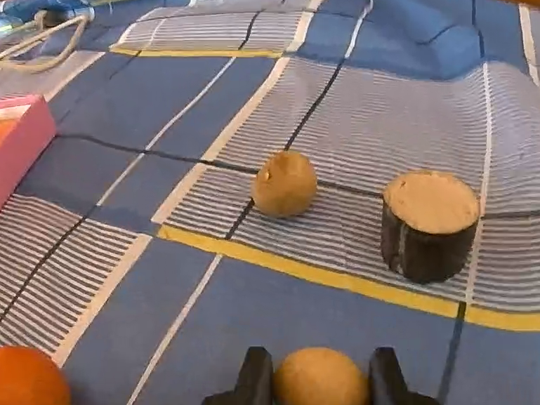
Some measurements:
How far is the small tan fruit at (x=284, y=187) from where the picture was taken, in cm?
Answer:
16.6 cm.
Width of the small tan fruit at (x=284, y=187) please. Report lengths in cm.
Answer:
Something like 2.4 cm.
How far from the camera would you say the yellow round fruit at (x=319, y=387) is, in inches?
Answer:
That's 4.3 in.
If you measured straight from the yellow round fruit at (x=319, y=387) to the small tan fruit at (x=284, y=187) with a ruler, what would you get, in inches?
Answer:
roughly 3.3 in
